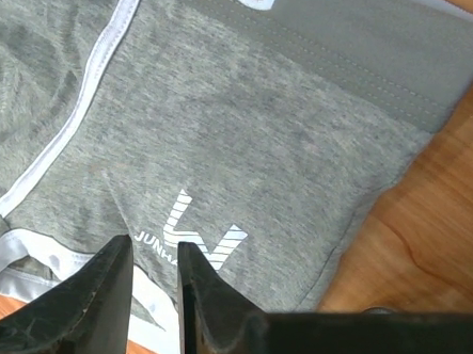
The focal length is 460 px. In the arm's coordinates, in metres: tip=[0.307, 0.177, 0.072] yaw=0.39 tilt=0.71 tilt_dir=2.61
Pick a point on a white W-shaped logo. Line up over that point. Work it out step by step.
White W-shaped logo: at (234, 237)
Where the gripper would land: (220, 196)
Error right in the image ≈ 0.007 m
Error up in the image ≈ -0.018 m
Image right, in the arm's axes = (cos(yaw), sin(yaw)) = (cos(0.39), sin(0.39)) = (0.925, 0.380)
Image up, in the arm's axes = (-sin(yaw), cos(yaw)) = (-0.380, 0.925)
Move = error right × image right + error up × image up = 0.007 × (0.925, 0.380) + (-0.018) × (-0.380, 0.925) = (0.013, -0.014) m
Goal = tip + move = (0.307, 0.177) + (0.013, -0.014) = (0.320, 0.163) m
Distance to move = √(0.013² + (-0.014)²) = 0.019 m
Lined up before the move (within 0.02 m)? 0.019 < 0.02, so yes
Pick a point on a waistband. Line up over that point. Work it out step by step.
Waistband: at (400, 51)
Where the gripper would land: (220, 196)
Error right in the image ≈ 0.062 m
Error up in the image ≈ 0.060 m
Image right, in the arm's axes = (cos(yaw), sin(yaw)) = (cos(0.39), sin(0.39)) = (0.925, 0.380)
Image up, in the arm's axes = (-sin(yaw), cos(yaw)) = (-0.380, 0.925)
Move = error right × image right + error up × image up = 0.062 × (0.925, 0.380) + 0.060 × (-0.380, 0.925) = (0.035, 0.079) m
Goal = tip + move = (0.307, 0.177) + (0.035, 0.079) = (0.342, 0.256) m
Distance to move = √(0.035² + 0.079²) = 0.086 m
Lined up before the move (within 0.02 m)? 0.086 ≥ 0.02, so no
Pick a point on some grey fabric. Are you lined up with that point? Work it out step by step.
Grey fabric: at (231, 128)
Where the gripper would land: (220, 196)
Error right in the image ≈ 0.005 m
Error up in the image ≈ 0.030 m
Image right, in the arm's axes = (cos(yaw), sin(yaw)) = (cos(0.39), sin(0.39)) = (0.925, 0.380)
Image up, in the arm's axes = (-sin(yaw), cos(yaw)) = (-0.380, 0.925)
Move = error right × image right + error up × image up = 0.005 × (0.925, 0.380) + 0.030 × (-0.380, 0.925) = (-0.007, 0.030) m
Goal = tip + move = (0.307, 0.177) + (-0.007, 0.030) = (0.300, 0.207) m
Distance to move = √((-0.007)² + 0.030²) = 0.031 m
Lined up (within 0.02 m)? 0.031 ≥ 0.02, so no
